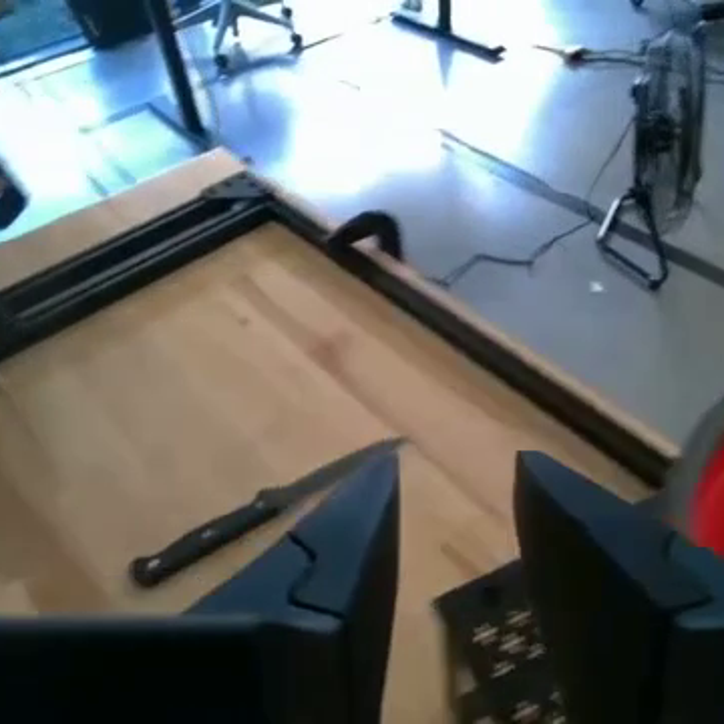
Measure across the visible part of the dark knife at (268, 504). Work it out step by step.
Real size ≈ 20.3 cm
Opposite edges: (131, 579), (389, 439)
Size in the image = √((389 - 131)² + (579 - 439)²) = 294 px
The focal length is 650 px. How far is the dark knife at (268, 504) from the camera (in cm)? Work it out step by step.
Distance from the camera = focal length × real size / size in the image = 650 × 20.3 / 294 = 44.9 cm
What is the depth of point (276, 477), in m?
0.487
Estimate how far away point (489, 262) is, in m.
2.065
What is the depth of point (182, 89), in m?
2.591
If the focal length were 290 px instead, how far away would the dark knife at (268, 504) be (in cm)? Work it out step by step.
Distance from the camera = focal length × real size / size in the image = 290 × 20.3 / 294 = 20.0 cm
